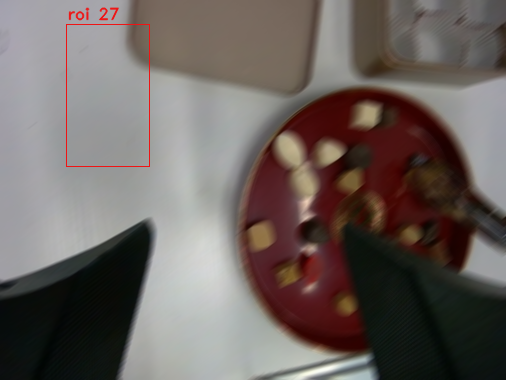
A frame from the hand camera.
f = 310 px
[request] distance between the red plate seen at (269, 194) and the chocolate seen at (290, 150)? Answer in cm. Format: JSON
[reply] {"value_cm": 5.2}
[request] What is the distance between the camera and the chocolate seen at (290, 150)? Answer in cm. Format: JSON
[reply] {"value_cm": 32.3}
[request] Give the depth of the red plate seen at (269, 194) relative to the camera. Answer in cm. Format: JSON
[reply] {"value_cm": 33.5}
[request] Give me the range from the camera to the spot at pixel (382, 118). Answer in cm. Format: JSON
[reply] {"value_cm": 35.1}
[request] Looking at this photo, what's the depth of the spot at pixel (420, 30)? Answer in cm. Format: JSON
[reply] {"value_cm": 36.1}
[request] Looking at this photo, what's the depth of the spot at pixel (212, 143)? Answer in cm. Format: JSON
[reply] {"value_cm": 32.1}
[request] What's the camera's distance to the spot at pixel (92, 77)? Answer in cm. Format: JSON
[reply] {"value_cm": 28.9}
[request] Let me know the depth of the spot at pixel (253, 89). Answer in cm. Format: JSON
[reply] {"value_cm": 32.8}
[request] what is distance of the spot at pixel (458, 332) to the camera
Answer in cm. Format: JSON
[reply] {"value_cm": 6.7}
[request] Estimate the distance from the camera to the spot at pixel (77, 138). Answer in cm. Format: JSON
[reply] {"value_cm": 28.9}
